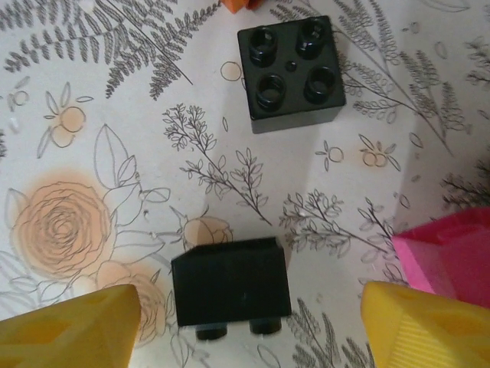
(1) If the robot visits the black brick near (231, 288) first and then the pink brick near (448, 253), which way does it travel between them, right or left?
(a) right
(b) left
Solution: (a) right
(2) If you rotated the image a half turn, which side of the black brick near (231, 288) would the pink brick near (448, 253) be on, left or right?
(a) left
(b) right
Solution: (a) left
